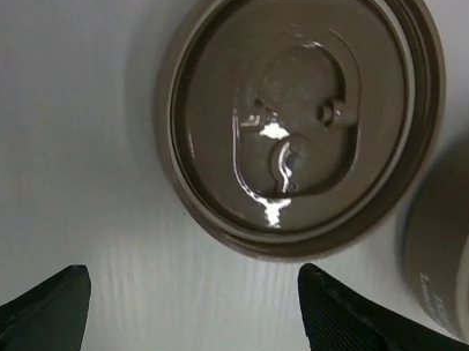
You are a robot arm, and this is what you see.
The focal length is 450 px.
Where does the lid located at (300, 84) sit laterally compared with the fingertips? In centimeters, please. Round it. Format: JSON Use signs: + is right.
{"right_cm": 4}

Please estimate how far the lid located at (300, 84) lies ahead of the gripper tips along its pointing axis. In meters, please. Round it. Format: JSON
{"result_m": 0.07}

